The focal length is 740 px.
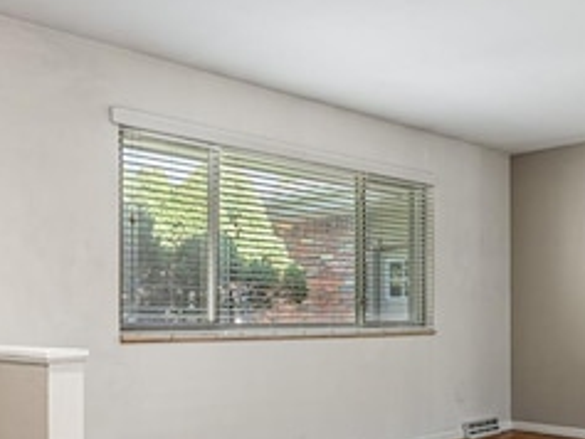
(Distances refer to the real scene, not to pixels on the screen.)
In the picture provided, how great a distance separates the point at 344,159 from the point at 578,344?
2.73m

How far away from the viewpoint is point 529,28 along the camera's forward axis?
4054 millimetres

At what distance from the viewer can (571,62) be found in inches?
179

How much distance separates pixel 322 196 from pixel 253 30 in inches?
62.5

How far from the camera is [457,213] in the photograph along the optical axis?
6.40 metres

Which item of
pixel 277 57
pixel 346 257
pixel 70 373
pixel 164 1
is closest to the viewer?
pixel 70 373

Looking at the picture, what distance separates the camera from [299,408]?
16.2 feet

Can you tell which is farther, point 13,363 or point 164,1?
point 164,1

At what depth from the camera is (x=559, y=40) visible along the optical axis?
421cm

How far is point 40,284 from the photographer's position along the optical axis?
3.81 m

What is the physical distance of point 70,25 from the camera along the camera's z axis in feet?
13.2

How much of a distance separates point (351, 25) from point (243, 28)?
56cm

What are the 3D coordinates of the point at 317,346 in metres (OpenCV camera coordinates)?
(0.17, 0.91, 5.11)

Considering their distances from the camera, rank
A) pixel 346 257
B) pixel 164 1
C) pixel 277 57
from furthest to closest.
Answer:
1. pixel 346 257
2. pixel 277 57
3. pixel 164 1

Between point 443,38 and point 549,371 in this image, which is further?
point 549,371

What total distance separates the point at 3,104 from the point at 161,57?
3.30 ft

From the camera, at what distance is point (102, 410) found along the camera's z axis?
396cm

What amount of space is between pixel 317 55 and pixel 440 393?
120 inches

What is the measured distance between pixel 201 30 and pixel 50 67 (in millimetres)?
812

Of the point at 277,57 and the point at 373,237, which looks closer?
the point at 277,57

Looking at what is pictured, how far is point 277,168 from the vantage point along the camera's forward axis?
5.08m

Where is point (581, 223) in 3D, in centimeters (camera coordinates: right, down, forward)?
(249, 6, 646)

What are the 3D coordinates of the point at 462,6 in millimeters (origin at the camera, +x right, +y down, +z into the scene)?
(821, -1000, 3778)
